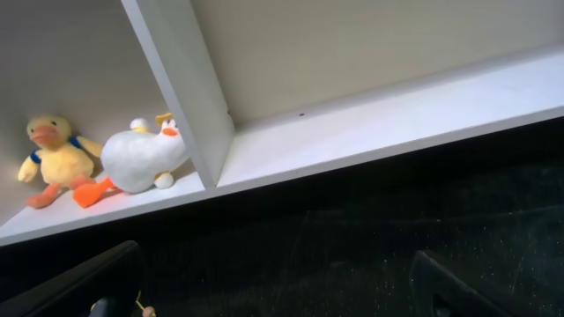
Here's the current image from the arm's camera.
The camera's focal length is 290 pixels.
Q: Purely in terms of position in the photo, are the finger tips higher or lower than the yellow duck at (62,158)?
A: lower
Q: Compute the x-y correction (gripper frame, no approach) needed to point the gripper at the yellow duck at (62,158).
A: 32.0 centimetres to the left, 11.8 centimetres down
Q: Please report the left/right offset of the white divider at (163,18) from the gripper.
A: 12.4 centimetres to the left
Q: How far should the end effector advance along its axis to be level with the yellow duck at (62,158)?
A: 28.5 centimetres
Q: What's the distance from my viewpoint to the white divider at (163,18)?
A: 29.2 centimetres
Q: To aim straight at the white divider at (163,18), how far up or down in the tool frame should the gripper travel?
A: 6.4 centimetres up
